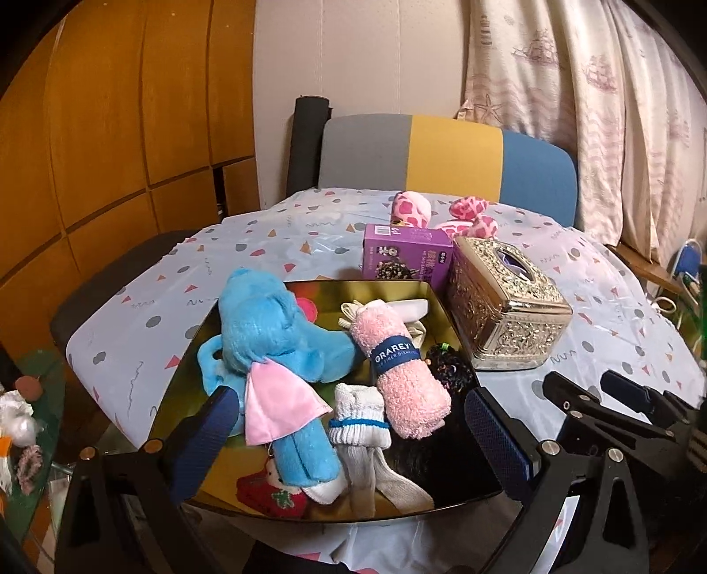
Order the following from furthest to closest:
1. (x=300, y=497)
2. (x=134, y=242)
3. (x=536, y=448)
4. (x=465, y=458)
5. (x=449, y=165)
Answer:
(x=449, y=165) > (x=134, y=242) > (x=465, y=458) > (x=300, y=497) > (x=536, y=448)

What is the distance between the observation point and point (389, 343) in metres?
0.219

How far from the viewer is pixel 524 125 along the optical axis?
2.671ft

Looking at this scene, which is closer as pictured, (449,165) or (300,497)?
(300,497)

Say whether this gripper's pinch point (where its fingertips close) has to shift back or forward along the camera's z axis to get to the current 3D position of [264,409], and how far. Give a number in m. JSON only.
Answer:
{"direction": "forward", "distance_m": 0.043}

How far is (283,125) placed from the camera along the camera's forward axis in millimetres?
1190

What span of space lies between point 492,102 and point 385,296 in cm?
115.2

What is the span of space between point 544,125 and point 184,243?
4.781 feet

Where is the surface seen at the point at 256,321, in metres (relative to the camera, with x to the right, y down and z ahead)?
(-0.067, 0.009, 0.183)

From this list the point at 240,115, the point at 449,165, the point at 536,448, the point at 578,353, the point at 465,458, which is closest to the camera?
the point at 536,448

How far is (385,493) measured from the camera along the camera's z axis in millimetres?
172

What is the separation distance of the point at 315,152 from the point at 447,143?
582mm

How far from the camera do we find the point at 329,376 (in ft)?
0.782

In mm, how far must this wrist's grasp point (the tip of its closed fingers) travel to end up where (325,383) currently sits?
130

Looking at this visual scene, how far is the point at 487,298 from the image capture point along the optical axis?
0.257m

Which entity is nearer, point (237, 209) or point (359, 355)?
point (359, 355)

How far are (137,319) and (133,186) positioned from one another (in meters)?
0.651

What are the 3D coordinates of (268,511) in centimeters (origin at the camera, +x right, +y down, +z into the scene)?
(-5.4, 13.3, 13.5)

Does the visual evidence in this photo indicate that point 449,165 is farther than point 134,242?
Yes

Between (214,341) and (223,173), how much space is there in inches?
45.50

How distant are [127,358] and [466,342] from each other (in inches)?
18.04

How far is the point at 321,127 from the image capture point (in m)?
1.040

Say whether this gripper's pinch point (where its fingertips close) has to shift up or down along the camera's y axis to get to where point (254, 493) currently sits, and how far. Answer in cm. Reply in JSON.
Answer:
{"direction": "down", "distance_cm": 9.2}

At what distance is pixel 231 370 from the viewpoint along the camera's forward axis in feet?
0.730

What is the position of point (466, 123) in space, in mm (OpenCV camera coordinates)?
(464, -744, 833)

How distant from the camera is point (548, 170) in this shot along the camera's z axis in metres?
0.765

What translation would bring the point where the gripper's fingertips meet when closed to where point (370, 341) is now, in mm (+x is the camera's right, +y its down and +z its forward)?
(17, -6, 99)
